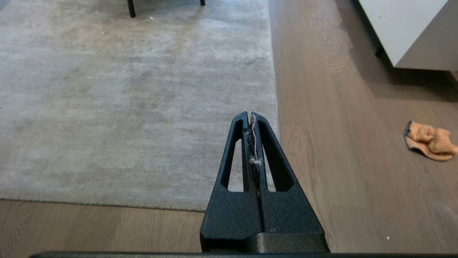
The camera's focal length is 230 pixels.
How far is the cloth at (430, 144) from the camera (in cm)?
87.5
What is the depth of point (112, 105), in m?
0.900
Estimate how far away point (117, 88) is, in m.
0.950
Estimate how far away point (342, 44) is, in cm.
119.5
